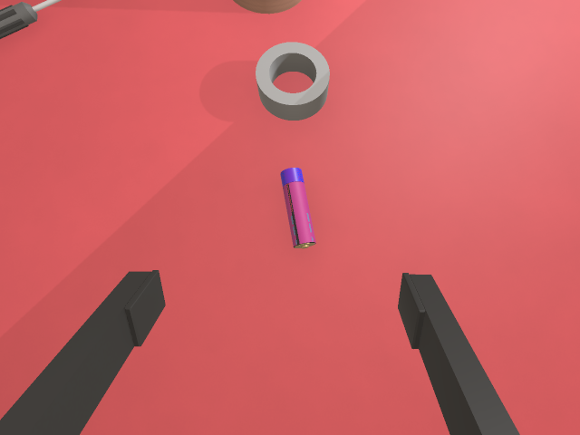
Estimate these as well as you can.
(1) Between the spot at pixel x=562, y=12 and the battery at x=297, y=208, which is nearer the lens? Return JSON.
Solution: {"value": "battery at x=297, y=208"}
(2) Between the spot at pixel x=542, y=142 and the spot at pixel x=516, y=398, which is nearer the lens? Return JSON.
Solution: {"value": "spot at pixel x=516, y=398"}
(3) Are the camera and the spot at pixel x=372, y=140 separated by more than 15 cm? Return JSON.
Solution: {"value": true}
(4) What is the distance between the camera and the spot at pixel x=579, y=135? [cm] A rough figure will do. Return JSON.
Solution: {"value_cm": 24}
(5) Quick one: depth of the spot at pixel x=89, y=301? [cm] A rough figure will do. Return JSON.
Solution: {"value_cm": 22}
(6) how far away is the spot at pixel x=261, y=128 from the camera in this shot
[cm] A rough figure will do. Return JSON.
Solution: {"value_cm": 25}
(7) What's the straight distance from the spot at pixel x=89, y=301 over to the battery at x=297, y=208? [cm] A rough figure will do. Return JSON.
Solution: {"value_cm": 14}
